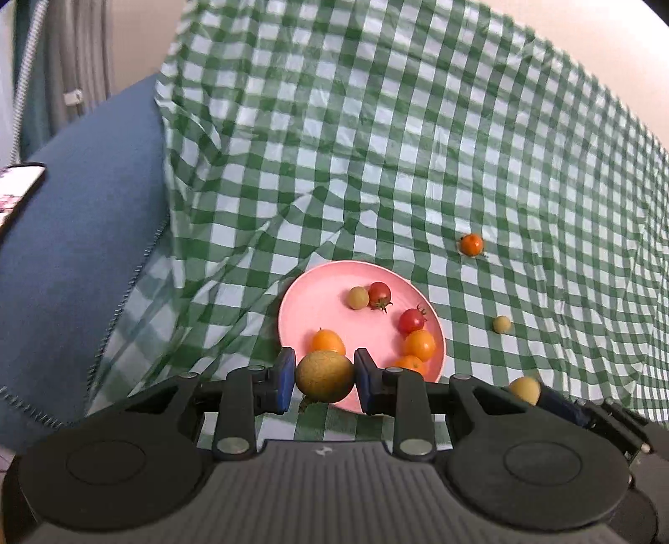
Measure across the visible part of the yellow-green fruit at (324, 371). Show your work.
True size ≈ 2.3 cm
Edges: (324, 350), (324, 402)
Size in pixels = 402 − 350 = 52 px
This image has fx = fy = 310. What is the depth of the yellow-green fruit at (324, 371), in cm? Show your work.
Distance from the camera = focal length × true size / size in pixels = 310 × 2.3 / 52 = 13.7 cm
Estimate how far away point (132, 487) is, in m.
0.039
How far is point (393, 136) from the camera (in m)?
0.521
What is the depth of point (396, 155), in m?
0.531
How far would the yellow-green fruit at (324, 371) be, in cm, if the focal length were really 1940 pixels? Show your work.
Distance from the camera = focal length × true size / size in pixels = 1940 × 2.3 / 52 = 85.8 cm
